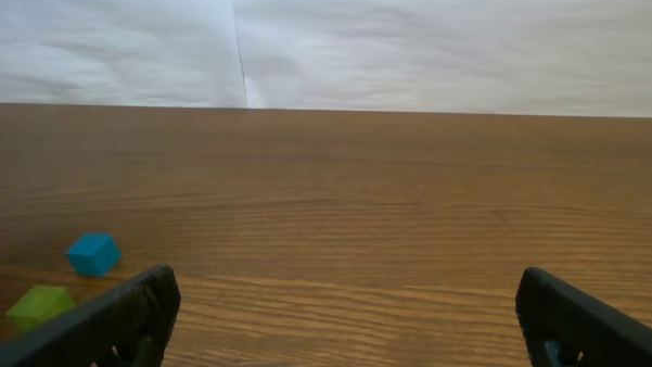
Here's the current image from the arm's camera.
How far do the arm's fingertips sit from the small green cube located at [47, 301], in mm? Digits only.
286
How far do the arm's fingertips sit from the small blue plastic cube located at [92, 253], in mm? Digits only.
310
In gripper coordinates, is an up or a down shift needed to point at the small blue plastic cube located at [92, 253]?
down
